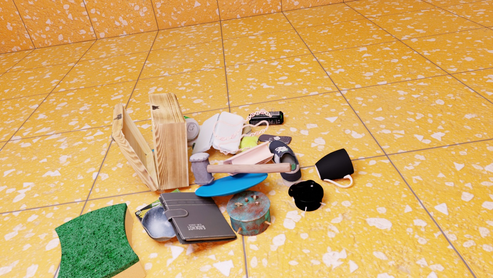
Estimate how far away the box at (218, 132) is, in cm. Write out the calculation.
Edge pixels: (192, 153), (243, 118)
Physical size ≈ 22.6 cm
Size in the image = sqrt((243 - 192)^2 + (153 - 118)^2) = 62 px
Focal length ≈ 350 px
Depth = focal length * physical size / size in the image = 350 * 22.6 / 62 = 127.6 cm
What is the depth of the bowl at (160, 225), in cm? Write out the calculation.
Edge pixels: (150, 208), (167, 240)
Physical size ≈ 10.0 cm
Size in the image = sqrt((167 - 150)^2 + (240 - 208)^2) = 36 px
Depth = focal length * physical size / size in the image = 350 * 10.0 / 36 = 97.2 cm
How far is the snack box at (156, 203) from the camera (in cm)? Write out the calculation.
Edge pixels: (138, 219), (177, 189)
Physical size ≈ 15.1 cm
Size in the image = sqrt((177 - 138)^2 + (219 - 189)^2) = 49 px
Depth = focal length * physical size / size in the image = 350 * 15.1 / 49 = 107.9 cm
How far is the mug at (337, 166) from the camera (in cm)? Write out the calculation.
Edge pixels: (331, 152), (345, 188)
Physical size ≈ 11.8 cm
Size in the image = sqrt((345 - 331)^2 + (188 - 152)^2) = 39 px
Depth = focal length * physical size / size in the image = 350 * 11.8 / 39 = 105.9 cm
